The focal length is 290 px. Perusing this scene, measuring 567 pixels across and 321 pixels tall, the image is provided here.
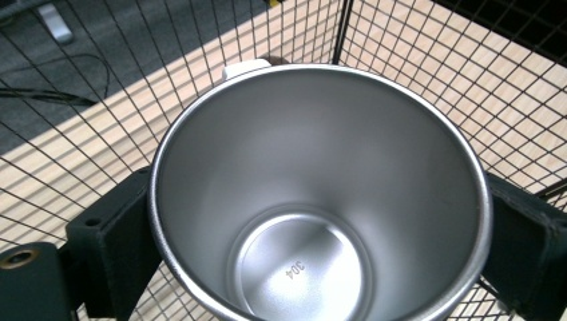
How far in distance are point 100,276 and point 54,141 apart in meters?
0.278

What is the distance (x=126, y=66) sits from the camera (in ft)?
3.897

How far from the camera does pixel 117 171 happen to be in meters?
0.256

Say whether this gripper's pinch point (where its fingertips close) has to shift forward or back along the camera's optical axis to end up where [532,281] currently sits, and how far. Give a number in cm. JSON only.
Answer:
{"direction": "back", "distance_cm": 5.0}

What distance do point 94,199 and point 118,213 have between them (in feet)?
0.706

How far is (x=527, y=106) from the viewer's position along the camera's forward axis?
32.5 centimetres

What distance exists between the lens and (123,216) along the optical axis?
0.066 m

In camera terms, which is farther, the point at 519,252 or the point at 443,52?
the point at 443,52

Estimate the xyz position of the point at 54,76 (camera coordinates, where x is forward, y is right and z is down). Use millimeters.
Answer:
(1153, -920, -336)

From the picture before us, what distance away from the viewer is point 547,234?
60mm

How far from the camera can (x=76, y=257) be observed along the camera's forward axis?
0.062 meters

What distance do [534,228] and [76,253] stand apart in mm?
100

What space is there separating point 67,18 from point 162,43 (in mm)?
527

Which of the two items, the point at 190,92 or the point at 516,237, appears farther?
the point at 190,92

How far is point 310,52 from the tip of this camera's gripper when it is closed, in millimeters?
261

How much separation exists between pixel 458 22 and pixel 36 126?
1307mm

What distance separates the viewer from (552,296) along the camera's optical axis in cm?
6.2

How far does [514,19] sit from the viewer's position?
22.45 inches

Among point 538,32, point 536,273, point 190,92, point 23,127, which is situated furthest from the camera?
point 23,127

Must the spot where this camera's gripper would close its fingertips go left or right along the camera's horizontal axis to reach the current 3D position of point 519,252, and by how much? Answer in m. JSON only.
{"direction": "right", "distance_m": 0.045}

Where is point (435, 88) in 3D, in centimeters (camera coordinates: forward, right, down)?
(32.9, 17.3, -8.2)

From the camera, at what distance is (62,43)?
4.031 feet

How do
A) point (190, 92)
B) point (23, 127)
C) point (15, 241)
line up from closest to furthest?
point (15, 241) → point (190, 92) → point (23, 127)

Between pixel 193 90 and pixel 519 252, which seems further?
pixel 193 90

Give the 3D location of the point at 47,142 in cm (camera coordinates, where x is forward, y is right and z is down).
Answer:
(27.1, -22.3, -1.7)

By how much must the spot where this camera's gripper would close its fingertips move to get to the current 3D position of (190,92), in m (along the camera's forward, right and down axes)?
(0.191, -0.107, -0.079)
